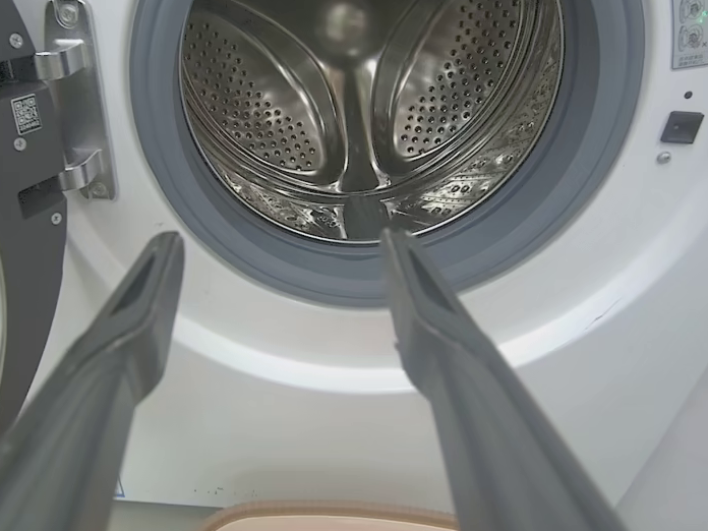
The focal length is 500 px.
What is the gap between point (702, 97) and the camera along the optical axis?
351 mm

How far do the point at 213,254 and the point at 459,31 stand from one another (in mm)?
506

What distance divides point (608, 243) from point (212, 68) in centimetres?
55.5

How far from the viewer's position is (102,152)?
1.108 feet

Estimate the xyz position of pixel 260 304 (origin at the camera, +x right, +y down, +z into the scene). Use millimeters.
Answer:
(-82, 34, 433)

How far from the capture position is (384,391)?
0.470m

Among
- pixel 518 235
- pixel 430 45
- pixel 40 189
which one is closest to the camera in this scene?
pixel 40 189

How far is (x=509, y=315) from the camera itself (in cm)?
45.2

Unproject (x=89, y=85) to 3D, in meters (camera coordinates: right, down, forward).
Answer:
(-0.179, -0.120, 0.309)

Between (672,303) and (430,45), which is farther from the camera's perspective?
(430,45)

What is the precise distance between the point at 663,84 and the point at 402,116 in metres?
0.445

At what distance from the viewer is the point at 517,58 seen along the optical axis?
727 millimetres

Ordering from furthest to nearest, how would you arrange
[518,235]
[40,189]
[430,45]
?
[430,45] → [518,235] → [40,189]

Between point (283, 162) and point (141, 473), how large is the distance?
1.546 feet

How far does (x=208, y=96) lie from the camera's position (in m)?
0.710

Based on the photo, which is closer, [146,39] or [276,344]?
[146,39]

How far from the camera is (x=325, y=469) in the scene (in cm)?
53.5

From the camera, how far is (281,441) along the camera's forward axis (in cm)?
50.7

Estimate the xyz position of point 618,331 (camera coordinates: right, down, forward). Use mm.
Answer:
(213, 52, 438)

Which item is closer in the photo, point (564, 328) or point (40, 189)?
point (40, 189)

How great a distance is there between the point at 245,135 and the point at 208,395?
1.408ft

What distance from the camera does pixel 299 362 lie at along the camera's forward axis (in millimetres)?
466

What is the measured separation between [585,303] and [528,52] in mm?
444
